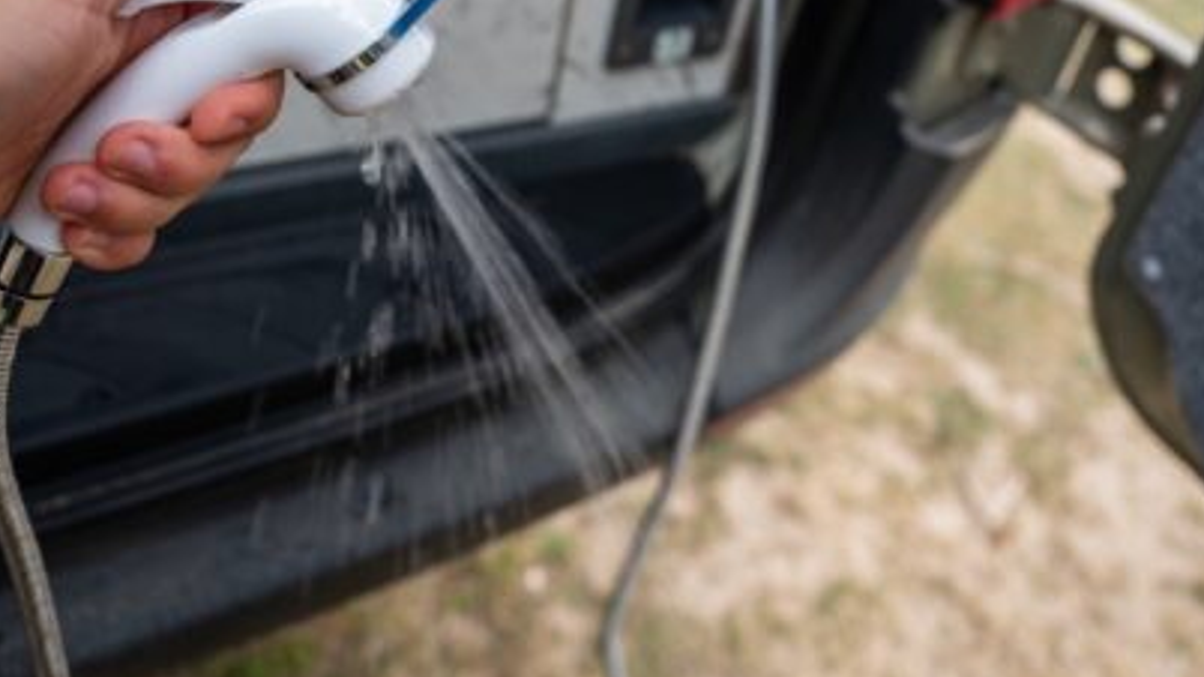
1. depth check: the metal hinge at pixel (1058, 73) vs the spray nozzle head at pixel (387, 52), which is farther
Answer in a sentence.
Between the metal hinge at pixel (1058, 73) and the spray nozzle head at pixel (387, 52), the more distant from the lens is the metal hinge.
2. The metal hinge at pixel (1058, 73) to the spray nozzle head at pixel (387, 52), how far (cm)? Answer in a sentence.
Going straight from the metal hinge at pixel (1058, 73) to the spray nozzle head at pixel (387, 52) covers 47.7 centimetres.
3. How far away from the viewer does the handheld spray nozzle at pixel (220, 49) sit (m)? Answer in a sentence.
In this image, the depth of the handheld spray nozzle at pixel (220, 49) is roughly 0.507 metres.
